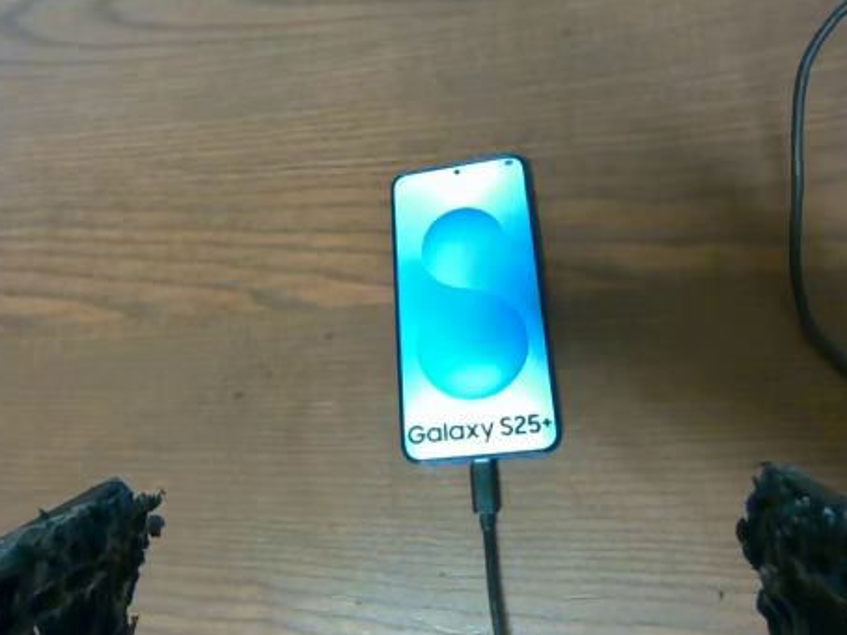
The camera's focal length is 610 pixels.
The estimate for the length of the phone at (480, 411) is 16 centimeters.
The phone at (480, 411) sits 29 centimeters from the camera.
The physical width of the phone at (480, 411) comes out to 7 centimeters.
